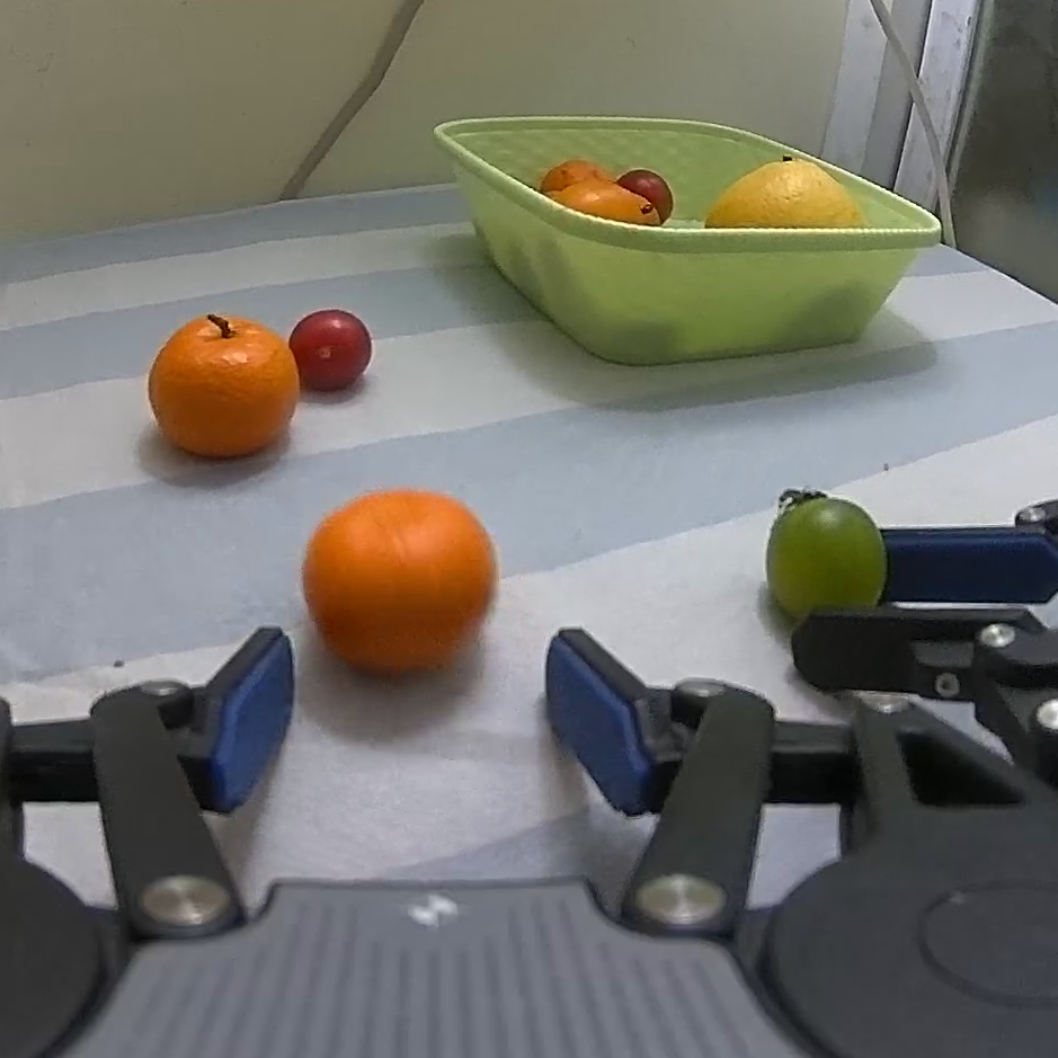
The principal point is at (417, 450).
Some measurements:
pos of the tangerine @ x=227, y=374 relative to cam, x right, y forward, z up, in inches -2.1, 8.5, 0.8
